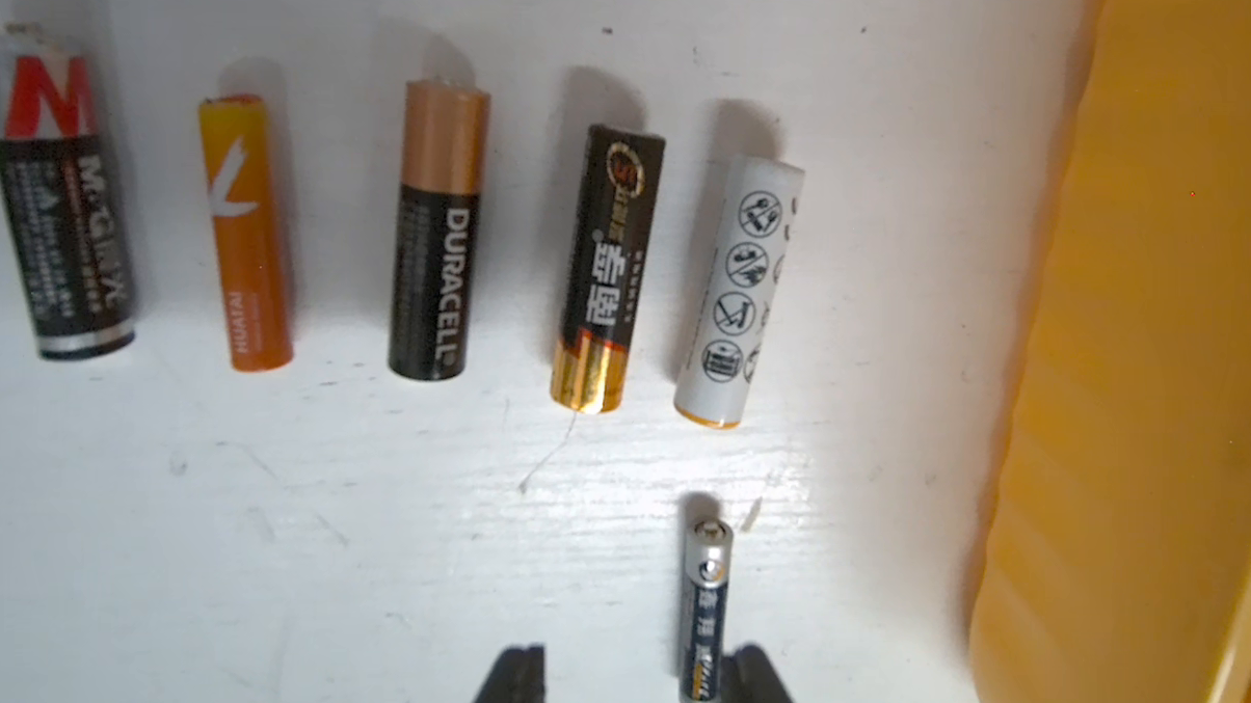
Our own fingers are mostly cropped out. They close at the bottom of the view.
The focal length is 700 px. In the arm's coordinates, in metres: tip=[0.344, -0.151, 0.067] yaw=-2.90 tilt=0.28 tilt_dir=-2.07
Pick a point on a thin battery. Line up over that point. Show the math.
Thin battery: pixel (621, 155)
Going straight down, the gripper lands at: (590, 469)
Offset right in the picture: about 0.004 m
Offset up in the picture: about 0.063 m
Picture right, in the arm's axes = (cos(yaw), sin(yaw)) = (cos(-2.90), sin(-2.90)) = (-0.971, -0.239)
Picture up, in the arm's axes = (-sin(yaw), cos(yaw)) = (0.239, -0.971)
Move = offset right * picture right + offset up * picture up = 0.004 * (-0.971, -0.239) + 0.063 * (0.239, -0.971) = (0.011, -0.062) m
Goal = tip + move = (0.344, -0.151) + (0.011, -0.062) = (0.355, -0.213) m
Distance to move = sqrt(0.011^2 + (-0.062)^2) = 0.063 m
Lined up before the move (within 0.02 m)? 0.063 >= 0.02, so no
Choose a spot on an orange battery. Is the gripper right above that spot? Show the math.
Orange battery: pixel (234, 116)
Going straight down, the gripper lands at: (590, 469)
Offset right in the picture: about -0.056 m
Offset up in the picture: about 0.068 m
Picture right, in the arm's axes = (cos(yaw), sin(yaw)) = (cos(-2.90), sin(-2.90)) = (-0.971, -0.239)
Picture up, in the arm's axes = (-sin(yaw), cos(yaw)) = (0.239, -0.971)
Move = offset right * picture right + offset up * picture up = -0.056 * (-0.971, -0.239) + 0.068 * (0.239, -0.971) = (0.071, -0.053) m
Goal = tip + move = (0.344, -0.151) + (0.071, -0.053) = (0.415, -0.204) m
Distance to move = sqrt(0.071^2 + (-0.053)^2) = 0.089 m
Lined up (within 0.02 m)? 0.089 >= 0.02, so no
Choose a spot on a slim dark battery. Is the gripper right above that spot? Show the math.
Slim dark battery: pixel (54, 159)
Going straight down, the gripper lands at: (590, 469)
Offset right in the picture: about -0.081 m
Offset up in the picture: about 0.063 m
Picture right, in the arm's axes = (cos(yaw), sin(yaw)) = (cos(-2.90), sin(-2.90)) = (-0.971, -0.239)
Picture up, in the arm's axes = (-sin(yaw), cos(yaw)) = (0.239, -0.971)
Move = offset right * picture right + offset up * picture up = -0.081 * (-0.971, -0.239) + 0.063 * (0.239, -0.971) = (0.094, -0.042) m
Goal = tip + move = (0.344, -0.151) + (0.094, -0.042) = (0.438, -0.193) m
Distance to move = sqrt(0.094^2 + (-0.042)^2) = 0.103 m
Lined up (within 0.02 m)? 0.103 >= 0.02, so no
